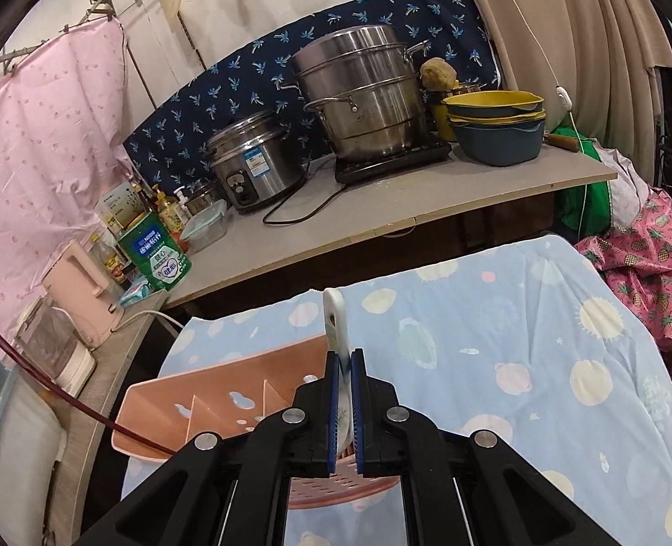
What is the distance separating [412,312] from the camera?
12.75 inches

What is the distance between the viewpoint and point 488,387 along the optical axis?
0.218 metres

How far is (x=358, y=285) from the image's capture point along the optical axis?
40.5 cm

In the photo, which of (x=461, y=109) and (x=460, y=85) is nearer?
(x=461, y=109)

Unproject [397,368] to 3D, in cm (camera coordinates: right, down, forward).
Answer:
(6.3, 9.7, 27.3)

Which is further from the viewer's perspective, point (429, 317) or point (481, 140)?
point (481, 140)

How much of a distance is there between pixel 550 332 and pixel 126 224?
49.08 inches

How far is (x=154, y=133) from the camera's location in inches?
33.84

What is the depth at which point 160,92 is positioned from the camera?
0.833m

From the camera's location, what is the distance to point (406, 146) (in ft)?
1.966

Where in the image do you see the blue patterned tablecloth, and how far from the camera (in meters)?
[503,348], 0.242 meters

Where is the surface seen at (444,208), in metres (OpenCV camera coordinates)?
(0.181, -0.109, 0.441)

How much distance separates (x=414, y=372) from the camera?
10.34 inches

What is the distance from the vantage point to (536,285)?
282 mm

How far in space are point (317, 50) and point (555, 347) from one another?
66.3cm

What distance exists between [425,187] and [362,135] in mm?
189

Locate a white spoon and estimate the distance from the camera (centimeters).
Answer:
(333, 321), 10.6 centimeters

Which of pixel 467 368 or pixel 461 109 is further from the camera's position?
pixel 461 109

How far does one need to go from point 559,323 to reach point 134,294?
0.869 metres
